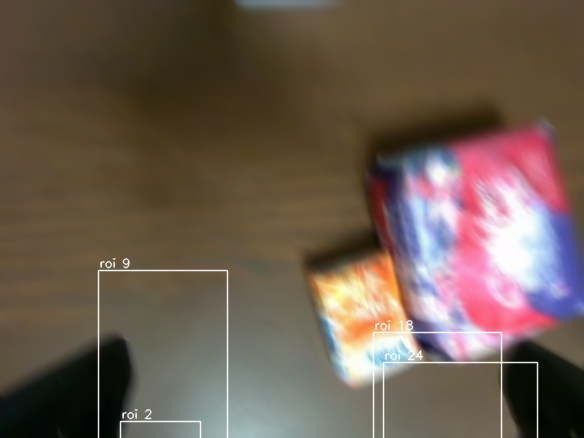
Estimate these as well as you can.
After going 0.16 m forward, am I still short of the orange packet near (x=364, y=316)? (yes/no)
no
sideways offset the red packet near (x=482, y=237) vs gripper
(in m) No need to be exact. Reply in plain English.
From here, 0.10 m right.
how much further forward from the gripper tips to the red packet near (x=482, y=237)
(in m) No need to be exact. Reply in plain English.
About 0.14 m.
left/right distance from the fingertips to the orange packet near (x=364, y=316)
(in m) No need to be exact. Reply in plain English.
Probably 0.03 m right.
